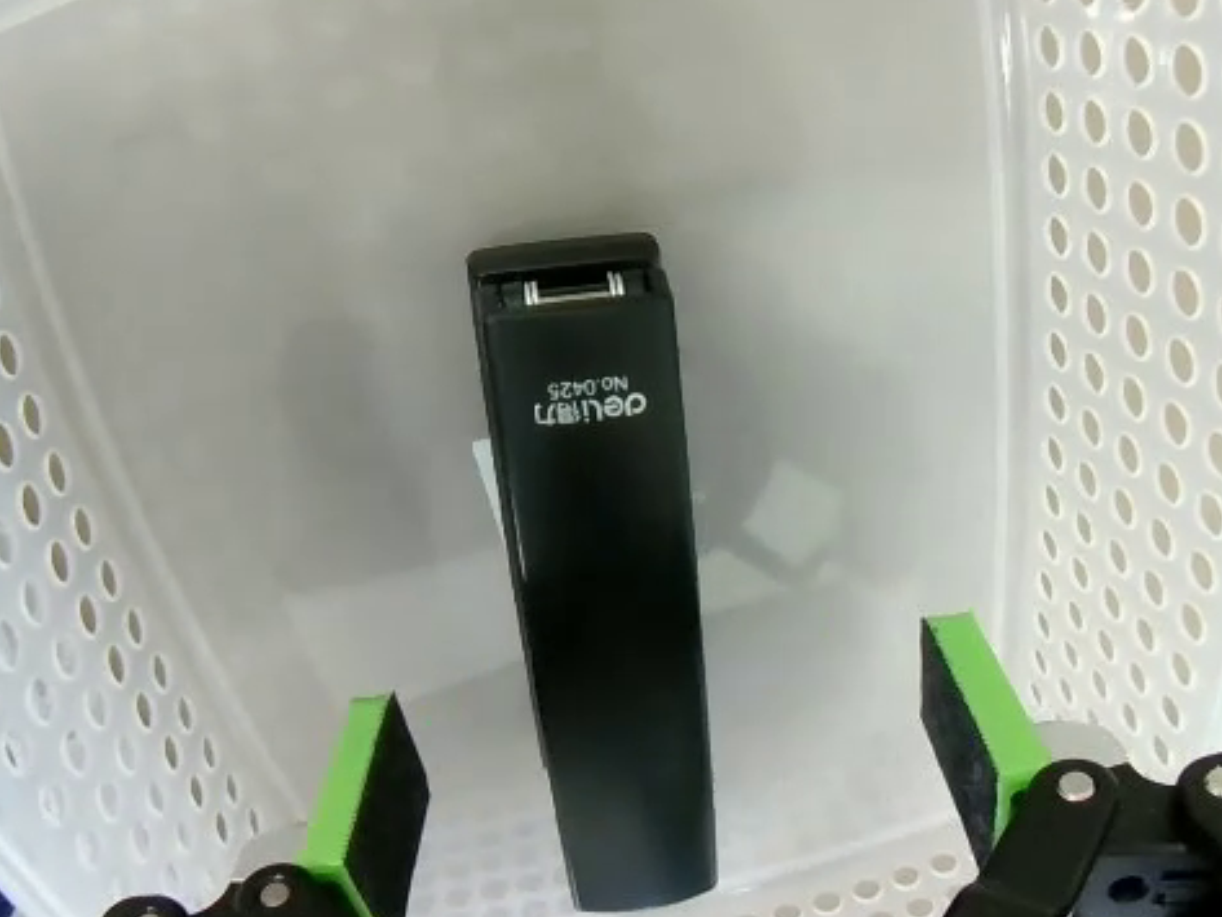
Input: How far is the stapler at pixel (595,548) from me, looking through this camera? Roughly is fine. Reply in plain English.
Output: Close to 0.14 m.
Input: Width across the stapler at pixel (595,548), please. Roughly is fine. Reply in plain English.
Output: It's about 0.03 m across.
